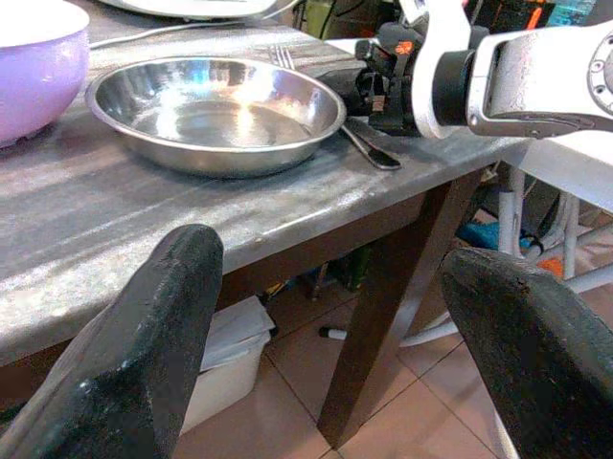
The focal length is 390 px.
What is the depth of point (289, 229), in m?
0.206
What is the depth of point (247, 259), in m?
0.193
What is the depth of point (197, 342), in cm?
8.4
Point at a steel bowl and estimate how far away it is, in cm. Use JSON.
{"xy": [215, 111], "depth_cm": 28.1}
